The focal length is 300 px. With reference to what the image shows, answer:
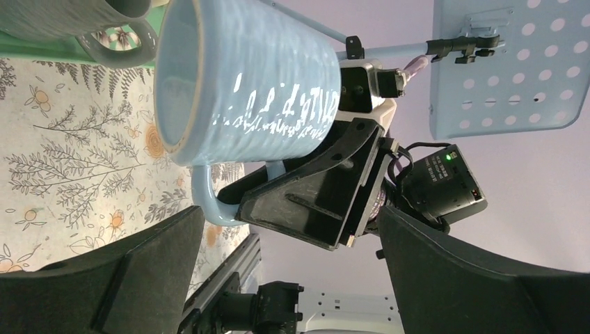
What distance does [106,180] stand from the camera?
300mm

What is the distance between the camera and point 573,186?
0.718 metres

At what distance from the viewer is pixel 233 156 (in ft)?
0.507

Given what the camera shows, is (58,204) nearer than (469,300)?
No

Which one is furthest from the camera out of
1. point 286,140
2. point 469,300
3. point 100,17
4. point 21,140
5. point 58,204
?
point 58,204

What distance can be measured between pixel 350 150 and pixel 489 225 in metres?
0.732

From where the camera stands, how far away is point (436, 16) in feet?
1.780

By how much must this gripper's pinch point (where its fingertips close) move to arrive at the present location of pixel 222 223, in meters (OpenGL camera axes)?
(-0.041, -0.012, -0.025)

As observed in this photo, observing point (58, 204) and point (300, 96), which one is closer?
point (300, 96)

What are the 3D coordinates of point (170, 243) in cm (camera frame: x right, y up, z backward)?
(-4.6, -2.7, -10.8)

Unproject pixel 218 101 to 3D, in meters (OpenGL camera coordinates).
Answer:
(-0.032, 0.028, -0.123)

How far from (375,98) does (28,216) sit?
28.5 cm

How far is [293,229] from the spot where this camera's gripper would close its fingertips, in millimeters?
57

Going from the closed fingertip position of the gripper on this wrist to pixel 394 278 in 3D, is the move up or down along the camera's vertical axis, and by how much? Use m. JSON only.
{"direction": "down", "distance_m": 0.027}

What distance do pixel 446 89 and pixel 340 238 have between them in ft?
1.661

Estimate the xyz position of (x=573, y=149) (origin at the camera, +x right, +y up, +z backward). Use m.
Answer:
(0.658, 0.048, -0.703)

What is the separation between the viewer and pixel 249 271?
74.2 cm

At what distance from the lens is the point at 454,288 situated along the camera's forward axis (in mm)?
79

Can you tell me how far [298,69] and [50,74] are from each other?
232 mm

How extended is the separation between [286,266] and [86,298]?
0.835 m

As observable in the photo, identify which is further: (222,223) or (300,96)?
(222,223)

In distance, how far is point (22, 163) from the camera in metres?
0.220

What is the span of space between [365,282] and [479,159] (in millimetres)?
440

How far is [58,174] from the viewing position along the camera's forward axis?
249 millimetres

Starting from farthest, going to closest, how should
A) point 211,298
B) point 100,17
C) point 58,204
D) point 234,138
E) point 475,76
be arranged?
1. point 475,76
2. point 211,298
3. point 58,204
4. point 100,17
5. point 234,138

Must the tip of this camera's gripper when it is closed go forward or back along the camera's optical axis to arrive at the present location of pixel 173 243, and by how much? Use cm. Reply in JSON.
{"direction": "back", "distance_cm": 3.8}

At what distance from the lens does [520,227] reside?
0.753 metres
